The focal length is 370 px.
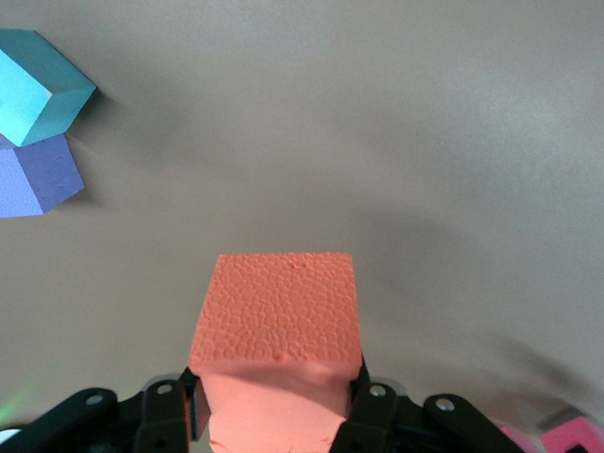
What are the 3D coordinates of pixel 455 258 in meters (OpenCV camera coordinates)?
(0.159, 0.029, 0.385)

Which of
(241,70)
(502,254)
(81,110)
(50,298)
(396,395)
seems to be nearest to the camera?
(396,395)

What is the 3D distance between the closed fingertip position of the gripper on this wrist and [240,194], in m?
0.229

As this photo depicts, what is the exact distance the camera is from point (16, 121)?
283mm

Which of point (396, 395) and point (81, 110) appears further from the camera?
point (81, 110)

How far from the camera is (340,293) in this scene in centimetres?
14.4

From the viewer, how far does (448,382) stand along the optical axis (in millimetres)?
470

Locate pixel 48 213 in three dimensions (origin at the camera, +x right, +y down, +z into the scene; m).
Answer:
(-0.273, -0.018, 0.386)

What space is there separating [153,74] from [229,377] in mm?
288

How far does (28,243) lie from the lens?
40.5 centimetres

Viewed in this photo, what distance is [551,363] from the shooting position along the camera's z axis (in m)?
0.446

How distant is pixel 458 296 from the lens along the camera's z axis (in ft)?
1.335

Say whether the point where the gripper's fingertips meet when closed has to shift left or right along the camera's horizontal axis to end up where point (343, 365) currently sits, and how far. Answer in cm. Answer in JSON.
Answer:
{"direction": "right", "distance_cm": 2.3}

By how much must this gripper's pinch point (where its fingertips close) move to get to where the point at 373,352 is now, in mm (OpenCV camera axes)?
(95, 89, 288)

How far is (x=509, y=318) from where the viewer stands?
41.7cm

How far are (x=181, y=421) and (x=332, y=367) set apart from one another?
0.159 ft

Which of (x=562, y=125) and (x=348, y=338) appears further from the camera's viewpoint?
(x=562, y=125)

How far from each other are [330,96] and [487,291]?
10.61 inches

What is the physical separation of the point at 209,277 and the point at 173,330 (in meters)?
0.099

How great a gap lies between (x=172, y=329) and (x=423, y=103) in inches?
14.98

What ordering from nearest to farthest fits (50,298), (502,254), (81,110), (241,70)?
(241,70)
(81,110)
(502,254)
(50,298)

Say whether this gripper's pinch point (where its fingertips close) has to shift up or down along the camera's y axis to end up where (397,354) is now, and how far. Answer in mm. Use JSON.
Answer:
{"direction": "down", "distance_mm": 91}

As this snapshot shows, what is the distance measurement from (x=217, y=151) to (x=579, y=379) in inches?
20.25

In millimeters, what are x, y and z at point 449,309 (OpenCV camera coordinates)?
(165, 89, 415)

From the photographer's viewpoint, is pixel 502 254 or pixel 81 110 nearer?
pixel 81 110

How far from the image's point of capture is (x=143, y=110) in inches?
13.02

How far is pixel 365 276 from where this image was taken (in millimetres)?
401
